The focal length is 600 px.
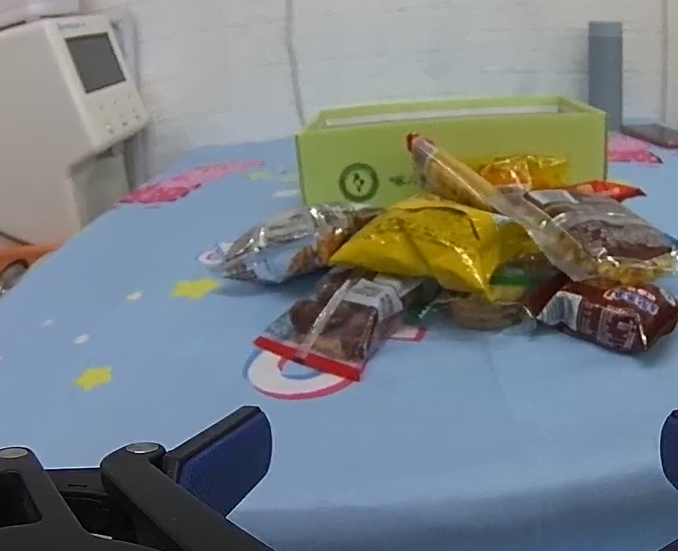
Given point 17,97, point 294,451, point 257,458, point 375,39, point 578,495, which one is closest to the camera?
point 257,458

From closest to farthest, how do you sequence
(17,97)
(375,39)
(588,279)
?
(588,279), (17,97), (375,39)

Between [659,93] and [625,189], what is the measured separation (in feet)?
2.33

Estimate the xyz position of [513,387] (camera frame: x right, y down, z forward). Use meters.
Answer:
(0.087, 0.057, 0.293)

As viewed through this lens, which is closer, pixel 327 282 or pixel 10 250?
pixel 327 282

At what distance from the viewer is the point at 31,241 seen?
91.3cm

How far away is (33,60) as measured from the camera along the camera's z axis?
0.80m

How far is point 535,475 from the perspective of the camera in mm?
233

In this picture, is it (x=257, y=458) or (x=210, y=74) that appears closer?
(x=257, y=458)

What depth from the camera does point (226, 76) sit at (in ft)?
3.39

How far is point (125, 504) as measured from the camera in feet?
0.28

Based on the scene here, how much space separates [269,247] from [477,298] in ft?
0.51

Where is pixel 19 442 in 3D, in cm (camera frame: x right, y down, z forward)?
(-18.5, 9.1, 29.8)

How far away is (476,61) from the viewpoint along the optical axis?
3.243 ft

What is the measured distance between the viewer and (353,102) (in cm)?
103.5

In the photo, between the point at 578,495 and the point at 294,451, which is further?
the point at 294,451

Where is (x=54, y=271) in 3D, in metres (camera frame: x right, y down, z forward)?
(-0.287, -0.003, 0.554)

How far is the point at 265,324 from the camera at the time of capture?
39.9 centimetres

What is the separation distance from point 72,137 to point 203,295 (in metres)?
0.54

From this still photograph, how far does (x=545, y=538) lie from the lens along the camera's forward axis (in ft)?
0.74

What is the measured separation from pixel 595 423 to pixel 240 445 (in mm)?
193

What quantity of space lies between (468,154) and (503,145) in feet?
0.11

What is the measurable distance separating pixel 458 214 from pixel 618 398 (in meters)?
0.14
